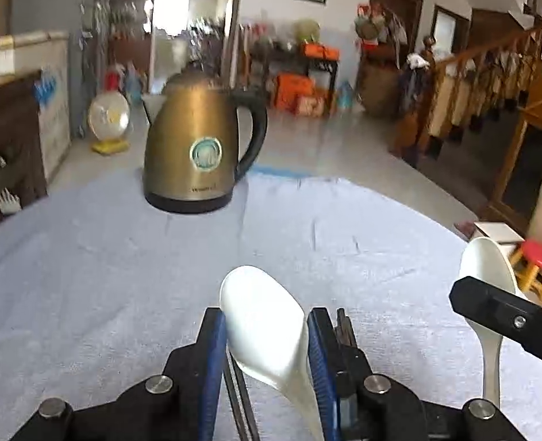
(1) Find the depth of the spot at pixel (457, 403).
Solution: approximately 28.8 cm
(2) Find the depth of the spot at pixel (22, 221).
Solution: approximately 45.1 cm
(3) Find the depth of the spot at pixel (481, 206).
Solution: approximately 225.2 cm
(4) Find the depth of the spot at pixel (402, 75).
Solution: approximately 284.0 cm
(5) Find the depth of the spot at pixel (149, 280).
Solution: approximately 39.6 cm
